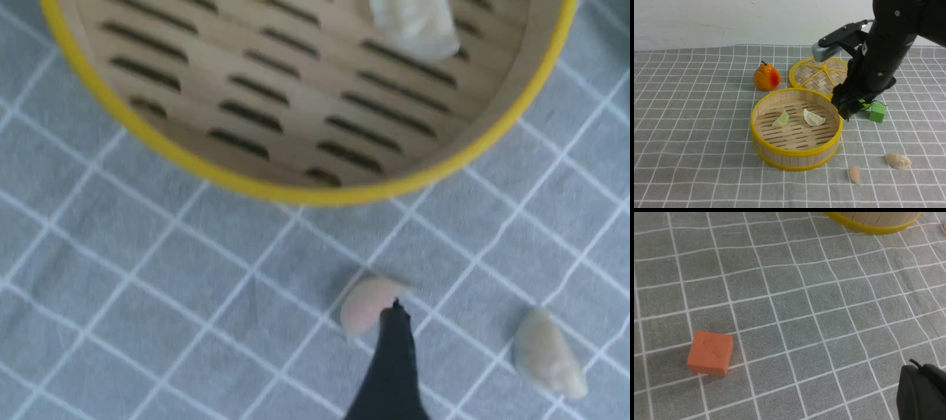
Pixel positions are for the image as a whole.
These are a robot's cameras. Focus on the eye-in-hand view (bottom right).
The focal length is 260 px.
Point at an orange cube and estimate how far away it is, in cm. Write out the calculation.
Location: (710, 353)
Opposite edges: (707, 374), (713, 332)
Apparent span = √((713 − 707)² + (374 − 332)²) = 42 px
Actual span ≈ 4.4 cm
Depth = focal length × actual span ÷ apparent span = 260 × 4.4 ÷ 42 = 27.2 cm
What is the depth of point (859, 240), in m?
0.422
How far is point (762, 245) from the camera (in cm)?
37.0
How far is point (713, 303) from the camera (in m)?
0.316
